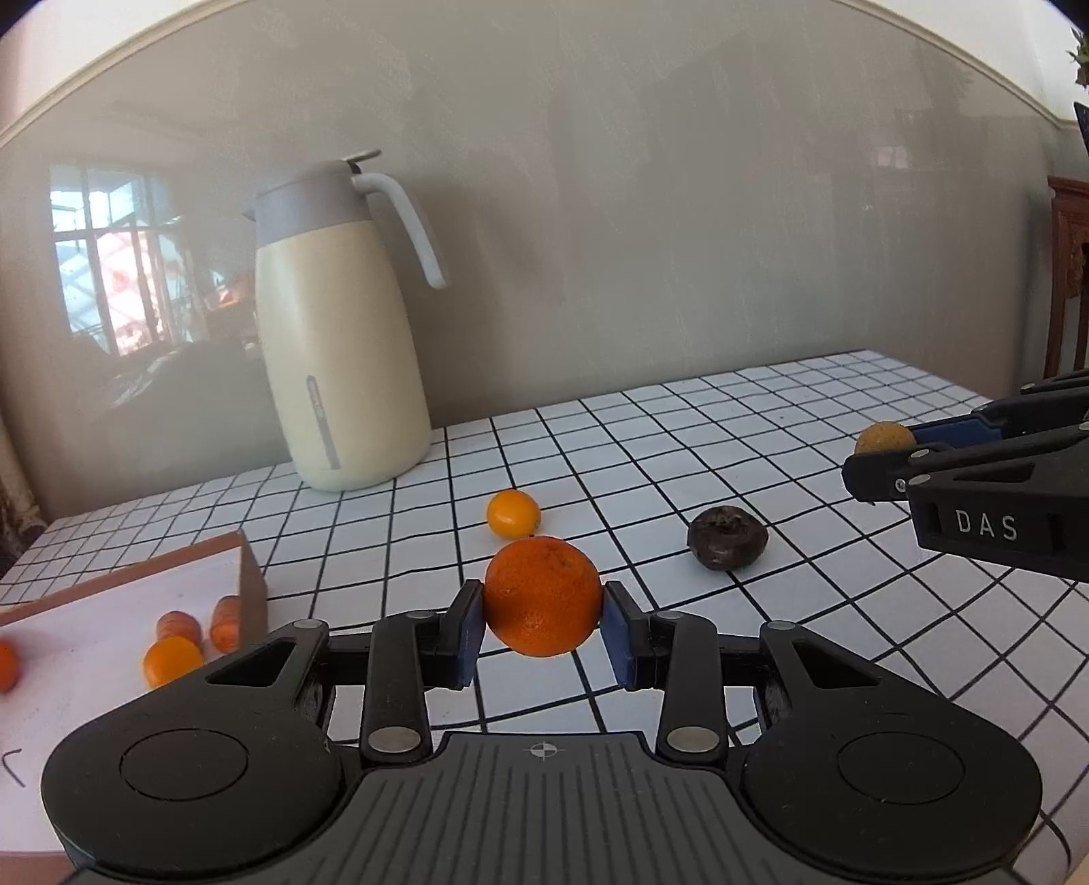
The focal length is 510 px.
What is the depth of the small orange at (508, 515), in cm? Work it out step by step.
Actual size ≈ 3.4 cm
Edge pixels: (486, 515), (540, 515)
Size in the image = 540 - 486 = 54 px
Distance from the camera = focal length · actual size / size in the image = 510 · 3.4 / 54 = 32.1 cm
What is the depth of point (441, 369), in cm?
53.0
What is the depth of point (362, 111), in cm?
40.1
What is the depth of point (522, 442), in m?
0.458
